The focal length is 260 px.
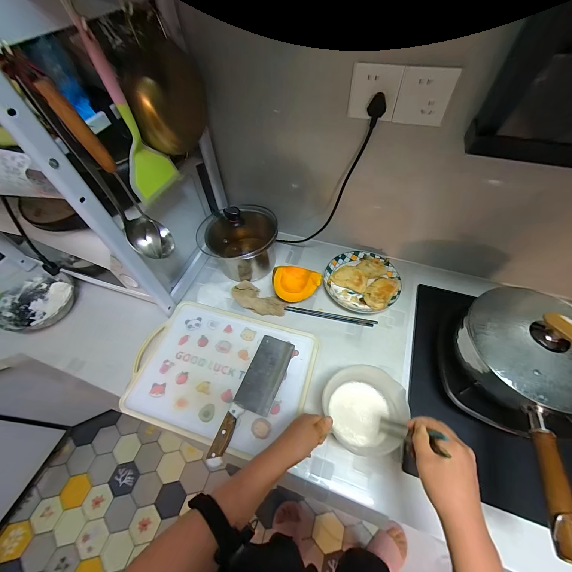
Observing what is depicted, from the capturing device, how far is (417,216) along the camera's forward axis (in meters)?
0.921

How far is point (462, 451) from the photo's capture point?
0.319m

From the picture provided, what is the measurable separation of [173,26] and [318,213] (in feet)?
1.883

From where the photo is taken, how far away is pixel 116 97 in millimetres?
409

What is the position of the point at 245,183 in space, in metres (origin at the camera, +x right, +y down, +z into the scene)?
(-0.135, -0.340, 0.875)

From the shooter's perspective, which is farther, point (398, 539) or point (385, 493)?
point (398, 539)

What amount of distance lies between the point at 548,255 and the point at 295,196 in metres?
0.708

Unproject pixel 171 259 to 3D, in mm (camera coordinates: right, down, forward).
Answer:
(-306, -71, 703)

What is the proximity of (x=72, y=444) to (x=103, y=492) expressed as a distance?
237mm

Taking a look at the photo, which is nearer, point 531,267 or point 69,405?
point 531,267

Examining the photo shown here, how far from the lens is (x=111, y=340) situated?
0.957m

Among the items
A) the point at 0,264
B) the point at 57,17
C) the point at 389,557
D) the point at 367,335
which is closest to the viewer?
the point at 57,17

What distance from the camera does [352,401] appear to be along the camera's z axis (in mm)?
547

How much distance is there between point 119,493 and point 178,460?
0.241 m

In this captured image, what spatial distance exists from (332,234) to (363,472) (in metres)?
0.756

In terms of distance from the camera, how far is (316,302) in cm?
70.5

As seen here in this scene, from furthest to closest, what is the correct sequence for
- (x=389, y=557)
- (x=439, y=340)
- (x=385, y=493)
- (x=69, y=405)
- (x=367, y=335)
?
(x=69, y=405) > (x=389, y=557) > (x=367, y=335) > (x=439, y=340) > (x=385, y=493)

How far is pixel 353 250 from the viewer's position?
30.42 inches

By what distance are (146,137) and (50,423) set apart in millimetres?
1243

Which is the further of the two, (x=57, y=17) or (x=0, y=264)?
(x=0, y=264)

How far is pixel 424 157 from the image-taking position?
32.95 inches

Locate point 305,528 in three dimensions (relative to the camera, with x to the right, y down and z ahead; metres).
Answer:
(0.075, 0.928, 1.006)

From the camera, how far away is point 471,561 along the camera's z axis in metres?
0.269
